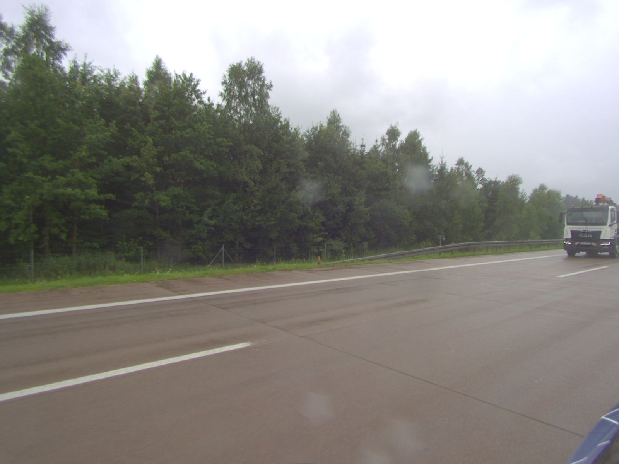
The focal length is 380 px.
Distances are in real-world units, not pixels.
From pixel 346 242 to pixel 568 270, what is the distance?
65.4 feet

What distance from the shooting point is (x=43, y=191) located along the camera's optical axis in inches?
755

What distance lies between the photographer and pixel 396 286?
9.91 metres

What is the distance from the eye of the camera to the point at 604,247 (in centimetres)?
2140

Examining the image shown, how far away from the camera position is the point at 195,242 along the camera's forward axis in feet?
94.6

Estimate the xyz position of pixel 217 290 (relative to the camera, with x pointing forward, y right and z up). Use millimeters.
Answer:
(9004, -2160, -1332)

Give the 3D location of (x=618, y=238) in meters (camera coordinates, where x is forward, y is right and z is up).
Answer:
(21.61, 17.25, -0.36)

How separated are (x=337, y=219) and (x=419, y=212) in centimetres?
1614

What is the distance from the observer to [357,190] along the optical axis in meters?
38.1

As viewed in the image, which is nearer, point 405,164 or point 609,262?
point 609,262

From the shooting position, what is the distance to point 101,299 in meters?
7.94

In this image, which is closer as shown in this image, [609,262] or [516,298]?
[516,298]

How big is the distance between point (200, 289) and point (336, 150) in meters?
33.0

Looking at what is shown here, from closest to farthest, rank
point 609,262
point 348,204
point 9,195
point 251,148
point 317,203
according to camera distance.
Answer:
point 609,262, point 9,195, point 251,148, point 317,203, point 348,204

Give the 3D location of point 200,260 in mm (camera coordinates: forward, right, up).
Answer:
(27967, -7965, -2012)

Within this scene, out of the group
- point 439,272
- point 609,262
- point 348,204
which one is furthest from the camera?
point 348,204

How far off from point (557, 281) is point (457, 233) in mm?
40685

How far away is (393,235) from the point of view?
4138 cm

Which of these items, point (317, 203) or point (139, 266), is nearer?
point (139, 266)

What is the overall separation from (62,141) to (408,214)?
30.3 metres

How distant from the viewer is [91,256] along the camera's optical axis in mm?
21564

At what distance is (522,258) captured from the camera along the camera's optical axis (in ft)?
65.3

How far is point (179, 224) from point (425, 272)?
18398 millimetres
